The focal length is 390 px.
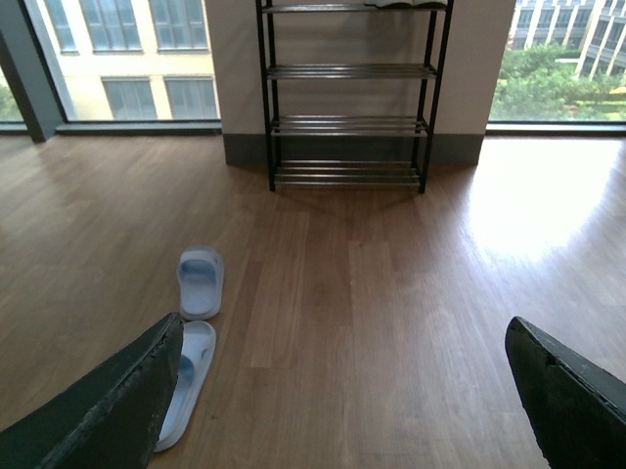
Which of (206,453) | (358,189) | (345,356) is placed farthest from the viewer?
(358,189)

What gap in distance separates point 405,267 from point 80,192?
108.6cm

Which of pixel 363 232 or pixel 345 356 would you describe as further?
pixel 363 232

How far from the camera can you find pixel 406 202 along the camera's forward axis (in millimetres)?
1222

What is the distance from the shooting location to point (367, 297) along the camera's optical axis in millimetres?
855

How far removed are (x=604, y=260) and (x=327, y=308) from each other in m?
0.71

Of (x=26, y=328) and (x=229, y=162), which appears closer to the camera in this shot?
(x=26, y=328)

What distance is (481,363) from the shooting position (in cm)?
70.3

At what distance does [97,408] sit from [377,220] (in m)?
1.09

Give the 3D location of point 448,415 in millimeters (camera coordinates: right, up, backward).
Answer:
(218, -285, -624)

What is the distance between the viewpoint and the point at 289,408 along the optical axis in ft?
2.09

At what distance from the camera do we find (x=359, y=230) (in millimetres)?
1085

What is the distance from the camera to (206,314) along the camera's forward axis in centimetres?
77.8

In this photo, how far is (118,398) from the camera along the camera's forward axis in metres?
0.07

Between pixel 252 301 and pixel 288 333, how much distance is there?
0.12 metres

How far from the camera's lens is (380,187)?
131.7 cm

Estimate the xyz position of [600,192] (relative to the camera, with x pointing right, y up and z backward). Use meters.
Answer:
(0.940, 0.151, -1.264)
